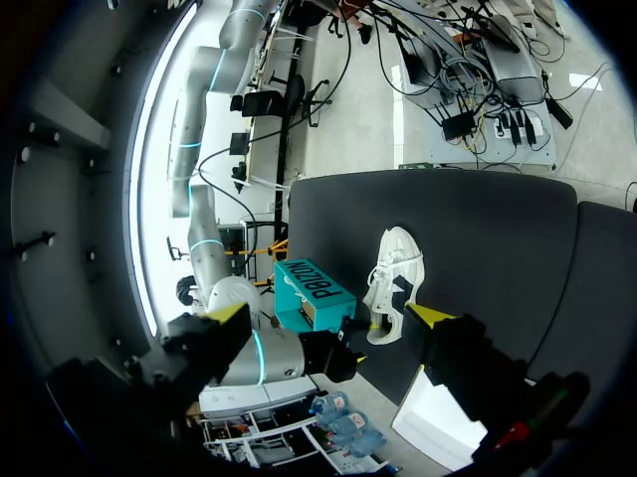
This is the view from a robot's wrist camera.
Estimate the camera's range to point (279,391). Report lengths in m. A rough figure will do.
Close to 2.44 metres.
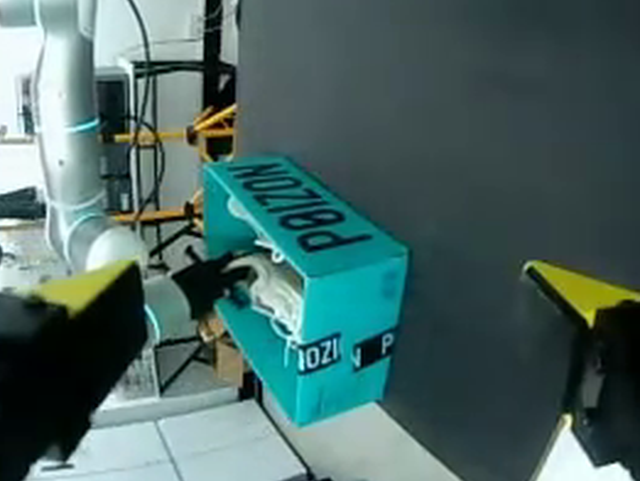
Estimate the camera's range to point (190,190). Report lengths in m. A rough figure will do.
Close to 3.57 metres.
